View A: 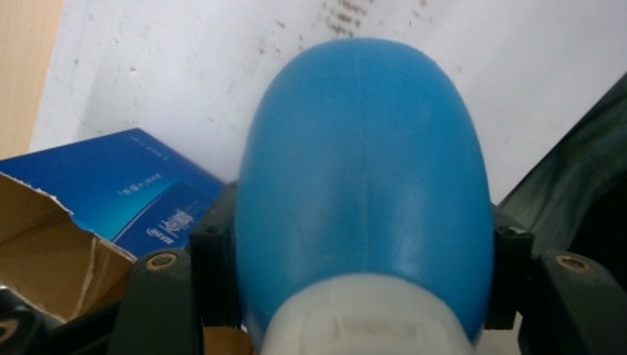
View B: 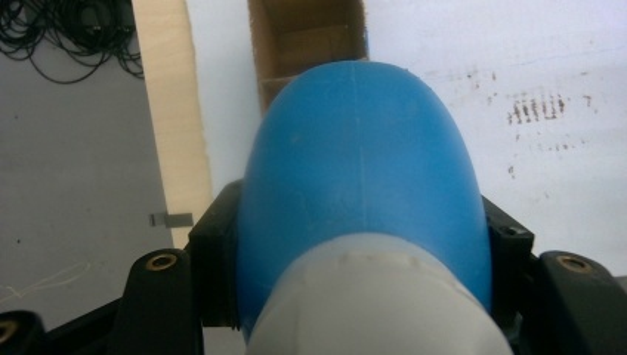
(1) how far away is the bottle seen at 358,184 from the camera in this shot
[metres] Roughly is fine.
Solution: Approximately 0.07 m
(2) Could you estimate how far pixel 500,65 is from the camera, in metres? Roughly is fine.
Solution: Approximately 0.42 m
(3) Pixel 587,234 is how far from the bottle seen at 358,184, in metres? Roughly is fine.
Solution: Approximately 0.52 m
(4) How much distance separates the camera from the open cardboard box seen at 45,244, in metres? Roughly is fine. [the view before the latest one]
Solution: Approximately 0.30 m
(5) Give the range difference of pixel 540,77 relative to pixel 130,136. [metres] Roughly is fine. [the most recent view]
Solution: Approximately -0.72 m
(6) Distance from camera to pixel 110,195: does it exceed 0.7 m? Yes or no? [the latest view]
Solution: Yes
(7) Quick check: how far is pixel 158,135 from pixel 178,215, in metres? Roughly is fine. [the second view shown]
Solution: Approximately 0.12 m
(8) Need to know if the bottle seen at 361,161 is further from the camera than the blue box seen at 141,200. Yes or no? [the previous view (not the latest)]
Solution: No
